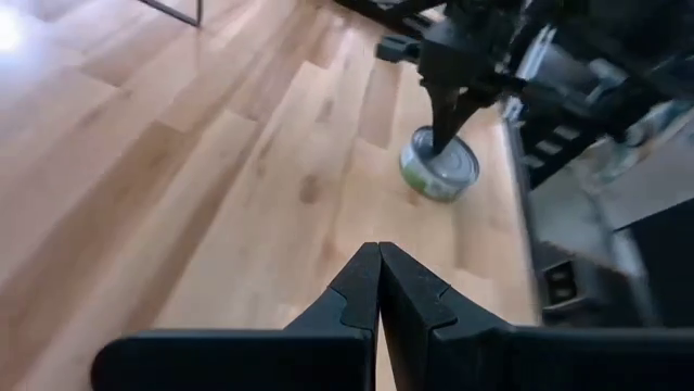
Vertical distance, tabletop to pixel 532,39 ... 0.089 m
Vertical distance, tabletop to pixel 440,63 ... 0.135 m
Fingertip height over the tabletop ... 0.166 m
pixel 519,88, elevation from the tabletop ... 0.137 m
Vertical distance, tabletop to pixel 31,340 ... 0.000 m
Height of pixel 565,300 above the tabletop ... 0.035 m
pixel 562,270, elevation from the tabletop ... 0.040 m
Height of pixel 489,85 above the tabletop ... 0.122 m
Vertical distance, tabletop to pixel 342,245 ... 0.000 m
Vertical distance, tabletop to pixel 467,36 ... 0.154 m
